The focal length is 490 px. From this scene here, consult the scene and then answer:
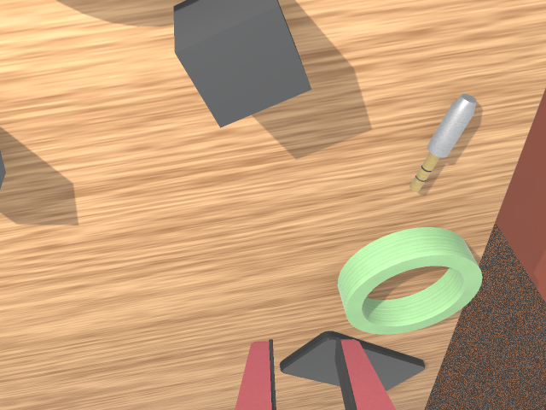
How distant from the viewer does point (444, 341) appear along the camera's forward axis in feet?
1.527

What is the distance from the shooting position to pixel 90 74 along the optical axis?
0.710ft

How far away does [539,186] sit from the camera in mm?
882

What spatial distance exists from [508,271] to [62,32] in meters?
1.783

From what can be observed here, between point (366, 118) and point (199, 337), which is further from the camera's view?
point (199, 337)

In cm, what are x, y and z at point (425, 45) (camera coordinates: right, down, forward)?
(7.2, -7.5, 23.2)

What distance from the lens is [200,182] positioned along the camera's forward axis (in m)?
0.272

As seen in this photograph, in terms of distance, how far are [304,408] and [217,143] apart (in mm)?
383

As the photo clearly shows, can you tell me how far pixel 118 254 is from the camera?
1.002 feet

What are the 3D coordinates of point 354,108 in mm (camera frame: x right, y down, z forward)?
(42, -50, 252)

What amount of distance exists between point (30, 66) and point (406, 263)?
24.0cm

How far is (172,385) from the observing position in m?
0.446

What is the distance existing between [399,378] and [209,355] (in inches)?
7.99

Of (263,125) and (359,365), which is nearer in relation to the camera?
(359,365)

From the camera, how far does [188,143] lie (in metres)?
0.252

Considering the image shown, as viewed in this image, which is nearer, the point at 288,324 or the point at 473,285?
the point at 473,285

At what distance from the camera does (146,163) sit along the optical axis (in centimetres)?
25.7

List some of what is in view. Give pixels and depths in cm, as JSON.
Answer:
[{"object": "plug", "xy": [445, 137], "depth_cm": 26.1}, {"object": "phone", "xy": [323, 366], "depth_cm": 44.7}, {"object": "block", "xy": [238, 55], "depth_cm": 17.9}]
